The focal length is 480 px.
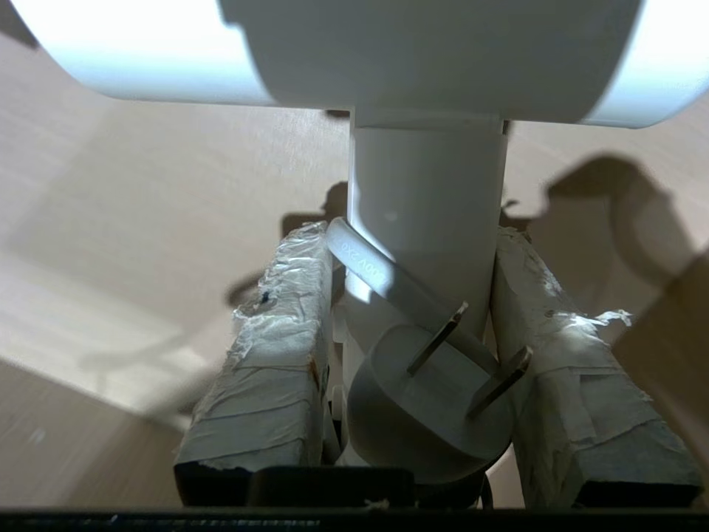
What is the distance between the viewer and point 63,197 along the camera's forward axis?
0.177m

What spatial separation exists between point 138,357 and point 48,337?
39 mm

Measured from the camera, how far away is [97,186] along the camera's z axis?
176 millimetres

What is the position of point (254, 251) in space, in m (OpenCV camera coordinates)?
(-0.039, -0.005, 0.187)

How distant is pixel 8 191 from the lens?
0.176 meters

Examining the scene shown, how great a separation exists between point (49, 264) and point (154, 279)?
0.135 ft

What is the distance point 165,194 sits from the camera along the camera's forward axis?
0.581 feet

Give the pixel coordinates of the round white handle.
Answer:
[425, 221]

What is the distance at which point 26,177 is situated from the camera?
17.3 cm

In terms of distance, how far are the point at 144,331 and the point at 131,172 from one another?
70mm

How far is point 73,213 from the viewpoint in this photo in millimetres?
180

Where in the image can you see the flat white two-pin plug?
(429,399)

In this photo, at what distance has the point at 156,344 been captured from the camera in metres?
0.209

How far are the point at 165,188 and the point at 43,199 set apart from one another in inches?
1.80

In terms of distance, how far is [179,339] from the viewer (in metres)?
0.207

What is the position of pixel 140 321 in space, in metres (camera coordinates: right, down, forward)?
(-0.092, 0.024, 0.204)
